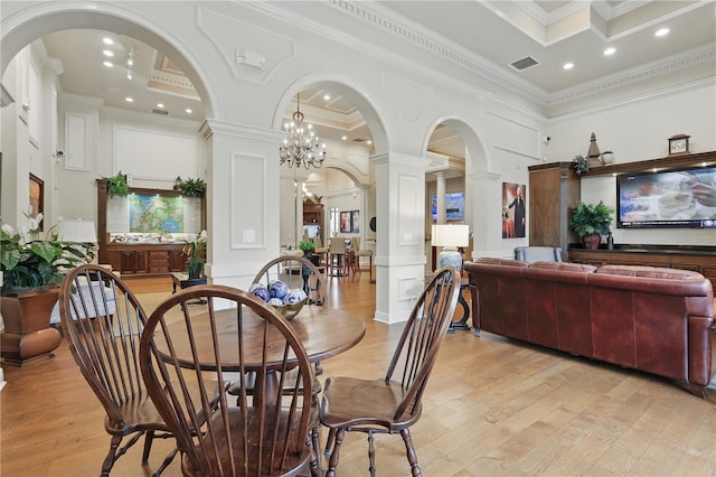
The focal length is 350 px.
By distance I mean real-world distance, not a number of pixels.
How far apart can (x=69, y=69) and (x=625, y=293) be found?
27.4 ft

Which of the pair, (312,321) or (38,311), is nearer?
(312,321)

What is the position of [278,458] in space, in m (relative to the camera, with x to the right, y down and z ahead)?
(-0.25, 0.69, 1.12)

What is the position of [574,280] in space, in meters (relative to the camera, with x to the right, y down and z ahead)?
(1.81, 0.35, 2.97)

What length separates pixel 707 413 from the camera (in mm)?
2264

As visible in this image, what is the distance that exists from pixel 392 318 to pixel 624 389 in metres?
2.41

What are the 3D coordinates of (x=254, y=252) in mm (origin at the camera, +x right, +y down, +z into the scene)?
(-998, 135, 3420)

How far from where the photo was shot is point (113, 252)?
26.1 ft

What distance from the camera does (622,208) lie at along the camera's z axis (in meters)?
6.03

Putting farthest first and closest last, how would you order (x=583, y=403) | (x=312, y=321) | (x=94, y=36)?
1. (x=94, y=36)
2. (x=583, y=403)
3. (x=312, y=321)

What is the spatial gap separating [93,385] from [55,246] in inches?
107

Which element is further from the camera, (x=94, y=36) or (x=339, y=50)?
(x=94, y=36)

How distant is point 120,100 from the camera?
735 centimetres

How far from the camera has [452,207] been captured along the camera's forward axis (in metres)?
10.4

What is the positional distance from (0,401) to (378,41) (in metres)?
4.73

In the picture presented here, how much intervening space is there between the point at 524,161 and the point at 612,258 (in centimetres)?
215

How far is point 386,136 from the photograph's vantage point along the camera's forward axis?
174 inches

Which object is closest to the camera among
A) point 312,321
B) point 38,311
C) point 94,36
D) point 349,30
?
point 312,321

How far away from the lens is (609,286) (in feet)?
9.16

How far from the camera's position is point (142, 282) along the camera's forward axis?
307 inches

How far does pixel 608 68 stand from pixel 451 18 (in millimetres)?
3162

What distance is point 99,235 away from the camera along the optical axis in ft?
25.2
